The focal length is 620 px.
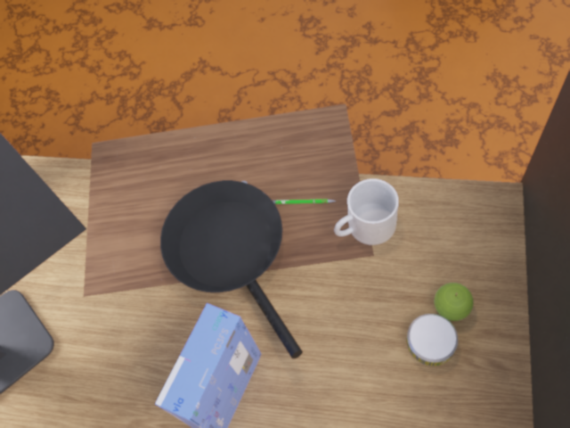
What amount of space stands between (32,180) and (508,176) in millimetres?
1541

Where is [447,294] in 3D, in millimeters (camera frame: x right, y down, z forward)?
(281, 139, 1065)

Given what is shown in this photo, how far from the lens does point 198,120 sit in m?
2.267

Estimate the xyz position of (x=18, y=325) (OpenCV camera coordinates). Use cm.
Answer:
(-51.3, 21.5, 118.7)

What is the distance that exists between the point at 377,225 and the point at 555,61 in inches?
57.55

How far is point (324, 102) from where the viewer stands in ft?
7.341

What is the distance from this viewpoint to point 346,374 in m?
1.082

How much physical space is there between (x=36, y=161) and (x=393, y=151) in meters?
1.184

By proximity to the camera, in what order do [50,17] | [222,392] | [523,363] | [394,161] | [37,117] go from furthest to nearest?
[50,17]
[37,117]
[394,161]
[523,363]
[222,392]

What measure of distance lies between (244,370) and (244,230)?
0.977 ft

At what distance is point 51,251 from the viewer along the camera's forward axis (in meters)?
1.097

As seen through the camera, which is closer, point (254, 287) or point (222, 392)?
point (222, 392)

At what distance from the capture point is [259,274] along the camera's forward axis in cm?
114.5

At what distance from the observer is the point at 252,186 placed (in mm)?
1228

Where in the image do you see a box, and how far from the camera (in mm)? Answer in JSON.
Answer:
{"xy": [211, 371], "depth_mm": 893}

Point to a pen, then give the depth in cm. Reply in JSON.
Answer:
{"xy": [302, 201], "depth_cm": 124.3}

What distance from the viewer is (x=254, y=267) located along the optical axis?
3.912 ft

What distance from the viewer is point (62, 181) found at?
1344 mm

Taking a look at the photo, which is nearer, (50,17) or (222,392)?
(222,392)
